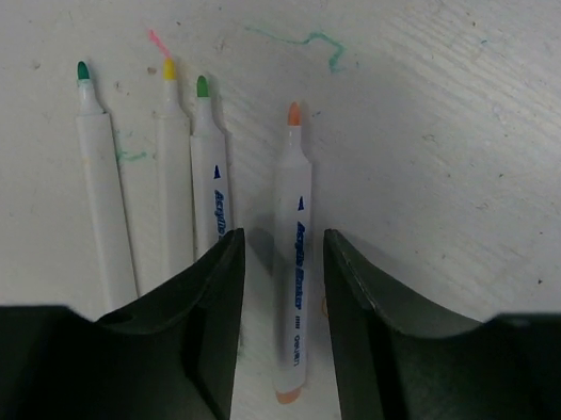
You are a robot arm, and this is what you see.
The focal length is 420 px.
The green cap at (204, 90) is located 5.4 centimetres from the end effector's fingertips.
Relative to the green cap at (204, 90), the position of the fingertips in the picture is lower.
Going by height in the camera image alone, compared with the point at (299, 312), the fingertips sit higher.
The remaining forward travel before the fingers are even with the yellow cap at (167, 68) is 4.0 centimetres.
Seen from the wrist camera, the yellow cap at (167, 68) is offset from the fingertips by 4.1 centimetres left.
